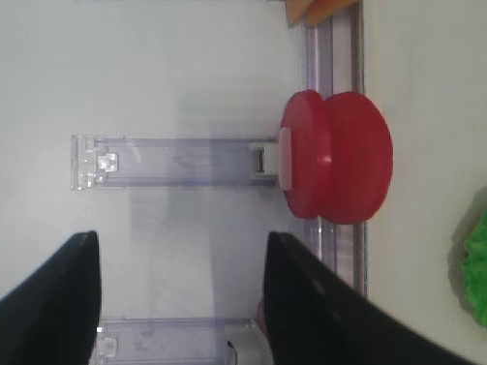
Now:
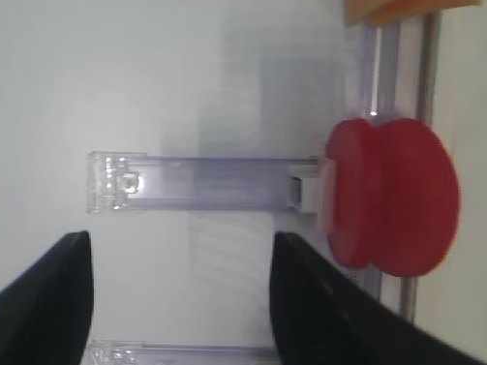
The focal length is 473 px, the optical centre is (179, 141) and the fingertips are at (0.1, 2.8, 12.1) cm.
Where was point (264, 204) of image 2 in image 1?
[231, 179]
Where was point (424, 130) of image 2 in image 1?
[363, 98]
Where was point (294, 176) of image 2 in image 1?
[256, 149]
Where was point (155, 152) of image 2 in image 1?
[132, 134]
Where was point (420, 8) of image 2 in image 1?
out of view
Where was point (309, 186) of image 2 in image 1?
[269, 152]
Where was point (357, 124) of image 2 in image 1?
[308, 94]
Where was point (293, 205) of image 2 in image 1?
[257, 177]
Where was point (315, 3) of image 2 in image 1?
[262, 10]
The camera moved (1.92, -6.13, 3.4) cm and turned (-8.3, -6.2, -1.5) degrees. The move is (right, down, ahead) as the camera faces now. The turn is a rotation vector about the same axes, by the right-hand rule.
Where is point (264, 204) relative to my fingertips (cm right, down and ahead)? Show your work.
Match in image 1: (231, 179)
Lens distortion: small
With the camera's turn undone = (231, 179) rotated by (8.3, 6.2, 1.5) degrees = (283, 112)
Shift in y = 112 - 204 = -92 px
Pixels from centre = 112 - 141 = -29 px
Depth = (focal length * move down - pixels from centre * move ahead) / shift = (473 * (-6.13) - (-29) * 3.4) / (-92) = (-2899.49 - (-98.6)) / (-92) = -2800.89 / (-92) = 30.4 cm
Right of the camera = (x - centre x) * depth / focal length = (264 - 179) * 30.4 / 473 = 5.5 cm
Down from the camera = (y - centre y) * depth / focal length = (204 - 141) * 30.4 / 473 = 4.0 cm
From the fingertips = (right, down, depth) - fingertips = (5.5, 4.0, 30.4) - (0.1, 2.8, 12.1) = (5.4, 1.2, 18.3) cm
Between the fingers? no
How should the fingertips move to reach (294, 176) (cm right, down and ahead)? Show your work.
Match in image 1: (256, 149)
Lens distortion: small
With the camera's turn undone = (256, 149) rotated by (8.3, 6.2, 1.5) degrees = (311, 82)
Shift in y = 82 - 176 = -94 px
Pixels from centre = 82 - 141 = -59 px
Depth = (focal length * move down - pixels from centre * move ahead) / shift = (473 * (-6.13) - (-59) * 3.4) / (-94) = (-2899.49 - (-200.6)) / (-94) = -2698.89 / (-94) = 28.7 cm
Right of the camera = (x - centre x) * depth / focal length = (294 - 179) * 28.7 / 473 = 7.0 cm
Down from the camera = (y - centre y) * depth / focal length = (176 - 141) * 28.7 / 473 = 2.1 cm
From the fingertips = (right, down, depth) - fingertips = (7.0, 2.1, 28.7) - (0.1, 2.8, 12.1) = (6.9, -0.7, 16.6) cm
Between the fingers? no
